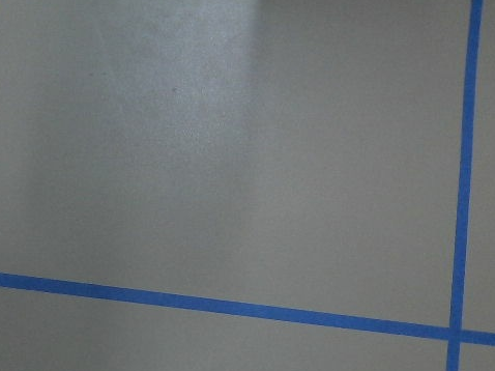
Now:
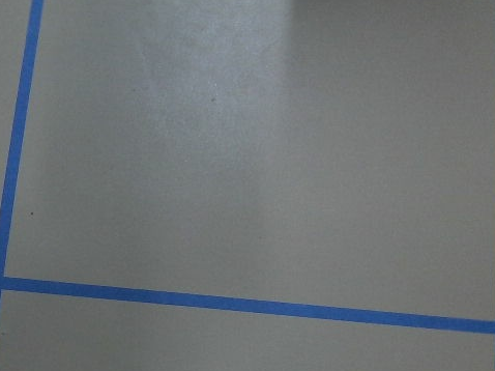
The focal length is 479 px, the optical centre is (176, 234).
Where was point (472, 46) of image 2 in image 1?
[438, 49]
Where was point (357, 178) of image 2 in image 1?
[318, 178]
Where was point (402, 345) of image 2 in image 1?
[355, 349]
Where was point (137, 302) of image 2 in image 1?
[85, 297]
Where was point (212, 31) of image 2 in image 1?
[176, 18]
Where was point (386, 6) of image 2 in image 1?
[355, 3]
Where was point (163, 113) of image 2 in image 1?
[121, 100]
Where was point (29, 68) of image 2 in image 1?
out of view
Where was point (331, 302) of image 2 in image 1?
[286, 302]
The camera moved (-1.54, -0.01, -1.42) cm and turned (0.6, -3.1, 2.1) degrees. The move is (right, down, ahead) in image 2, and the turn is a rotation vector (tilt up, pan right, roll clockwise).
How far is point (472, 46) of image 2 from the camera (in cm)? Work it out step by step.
In image 1: (438, 49)
Lens distortion: small
With the camera's turn undone = (438, 49) rotated by (-0.6, 3.1, -2.1) degrees = (464, 39)
Shift in x = 464 - 472 = -8 px, too small to triangulate
Estimated depth: about 40.0 cm
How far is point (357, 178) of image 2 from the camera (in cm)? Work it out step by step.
In image 1: (318, 178)
Lens distortion: small
With the camera's turn undone = (318, 178) rotated by (-0.6, 3.1, -2.1) degrees = (344, 176)
Shift in x = 344 - 357 = -13 px
Pixels from centre = 344 - 176 = 168 px
Depth = (focal length * move right - pixels from centre * move ahead) / shift = (479 * (-1.54) - 168 * (-1.42)) / (-13) = (-737.66 - (-238.56)) / (-13) = -499.1 / (-13) = 38.4 cm
